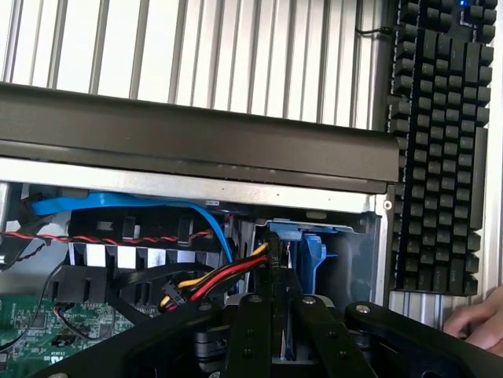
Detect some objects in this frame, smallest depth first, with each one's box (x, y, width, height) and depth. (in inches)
- blue flat cable: [31, 192, 202, 71], 6.1 in
- blue plastic bracket: [299, 234, 28, 60], 7.7 in
- green circuit board: [0, 295, 132, 83], 10.9 in
- black keyboard: [388, 0, 109, 295], 13.0 in

